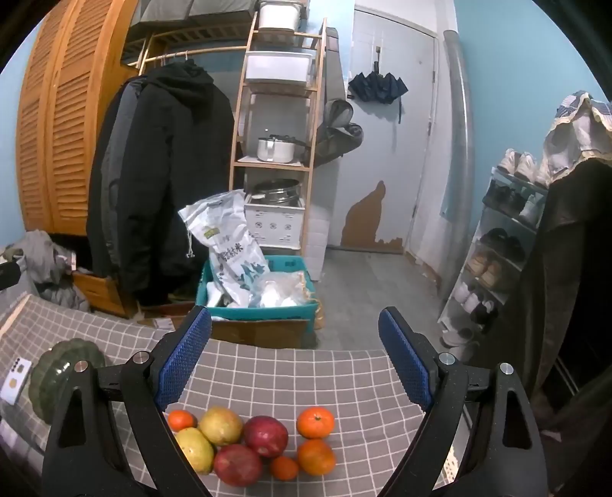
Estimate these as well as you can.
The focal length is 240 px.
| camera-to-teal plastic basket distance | 34.5 inches |
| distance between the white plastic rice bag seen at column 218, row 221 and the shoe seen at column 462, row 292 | 45.6 inches |
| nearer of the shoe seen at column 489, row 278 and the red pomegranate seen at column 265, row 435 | the red pomegranate |
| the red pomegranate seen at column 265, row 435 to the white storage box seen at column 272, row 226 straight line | 27.8 inches |
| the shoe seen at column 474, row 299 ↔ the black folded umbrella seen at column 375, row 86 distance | 54.6 inches |
